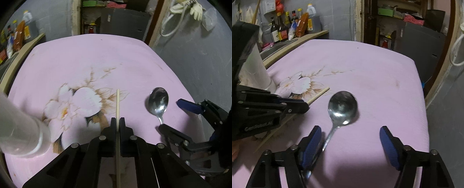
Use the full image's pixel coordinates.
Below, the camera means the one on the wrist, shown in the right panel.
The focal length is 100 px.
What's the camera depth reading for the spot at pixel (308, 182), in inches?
About 3.1 in
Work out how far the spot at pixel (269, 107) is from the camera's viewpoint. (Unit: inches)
About 3.6 in
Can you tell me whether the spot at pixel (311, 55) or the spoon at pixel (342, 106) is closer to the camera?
The spoon at pixel (342, 106)
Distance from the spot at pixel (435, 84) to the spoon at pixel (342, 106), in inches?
About 35.5 in
